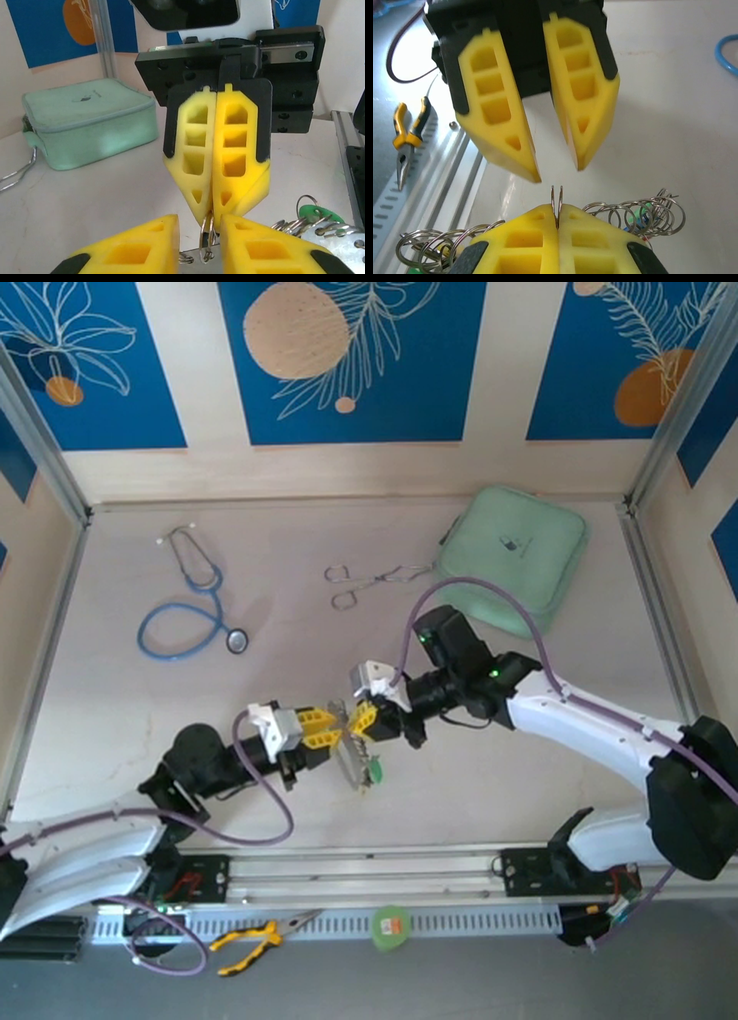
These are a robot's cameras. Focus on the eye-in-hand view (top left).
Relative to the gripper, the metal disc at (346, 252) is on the right.
